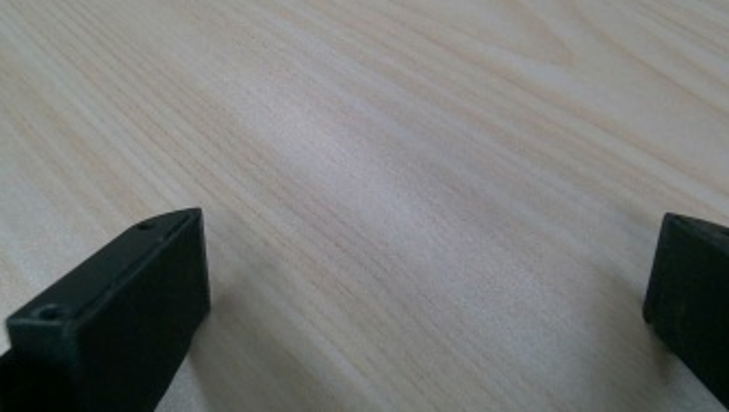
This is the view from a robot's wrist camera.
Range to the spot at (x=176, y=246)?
72 mm

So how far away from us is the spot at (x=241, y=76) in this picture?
127 mm

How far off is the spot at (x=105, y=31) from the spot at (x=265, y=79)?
52 mm

